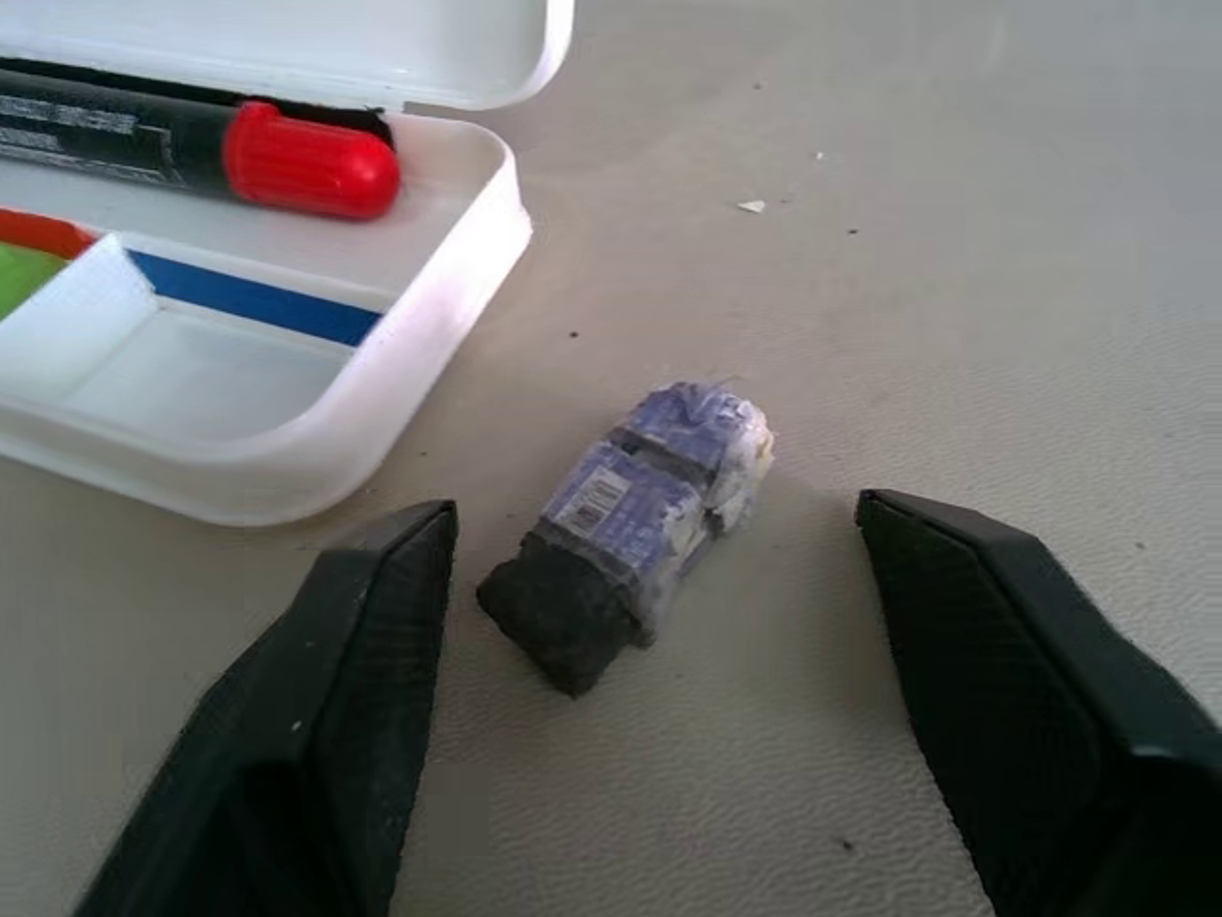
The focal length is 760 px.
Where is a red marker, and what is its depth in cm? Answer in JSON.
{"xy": [256, 153], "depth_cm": 14.8}
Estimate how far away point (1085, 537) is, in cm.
10.1
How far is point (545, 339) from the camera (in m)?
0.13
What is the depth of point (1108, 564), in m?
0.10
